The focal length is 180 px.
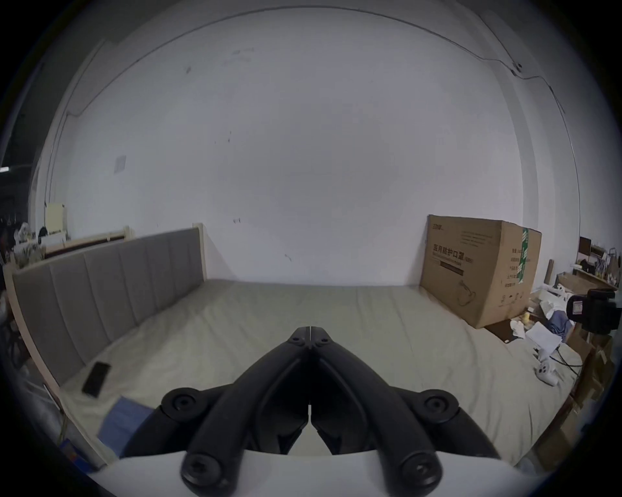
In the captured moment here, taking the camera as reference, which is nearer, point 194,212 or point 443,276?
point 443,276

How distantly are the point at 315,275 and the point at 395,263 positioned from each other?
53.8cm

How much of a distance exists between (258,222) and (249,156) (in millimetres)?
426

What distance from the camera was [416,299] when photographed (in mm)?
913

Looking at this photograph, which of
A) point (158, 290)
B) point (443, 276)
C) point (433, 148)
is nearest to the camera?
point (158, 290)

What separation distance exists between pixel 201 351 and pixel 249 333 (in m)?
0.192

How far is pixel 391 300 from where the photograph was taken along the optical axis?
0.912m

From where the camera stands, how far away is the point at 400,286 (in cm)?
110.9

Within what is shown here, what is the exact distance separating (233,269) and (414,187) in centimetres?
131.3

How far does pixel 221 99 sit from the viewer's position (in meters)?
0.921

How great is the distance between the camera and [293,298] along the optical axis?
0.928m

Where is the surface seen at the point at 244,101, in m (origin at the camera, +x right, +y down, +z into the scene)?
(-0.457, -1.005, 0.933)

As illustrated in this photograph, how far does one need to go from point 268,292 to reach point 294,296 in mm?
156

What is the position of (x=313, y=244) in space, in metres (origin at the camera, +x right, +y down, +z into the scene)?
(0.013, -0.030, 1.118)

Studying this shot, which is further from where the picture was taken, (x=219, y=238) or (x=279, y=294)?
(x=219, y=238)

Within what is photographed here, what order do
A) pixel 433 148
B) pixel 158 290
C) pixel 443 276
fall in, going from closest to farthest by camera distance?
1. pixel 158 290
2. pixel 443 276
3. pixel 433 148

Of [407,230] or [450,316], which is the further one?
[407,230]

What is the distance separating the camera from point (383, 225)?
109.3 centimetres

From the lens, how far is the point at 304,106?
947mm

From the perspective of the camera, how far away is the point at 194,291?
0.908 meters

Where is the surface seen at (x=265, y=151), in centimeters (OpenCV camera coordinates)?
(-28.2, -60.5, 101.0)

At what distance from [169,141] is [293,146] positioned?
3.263 feet

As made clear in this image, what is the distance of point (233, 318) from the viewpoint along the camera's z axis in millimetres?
694
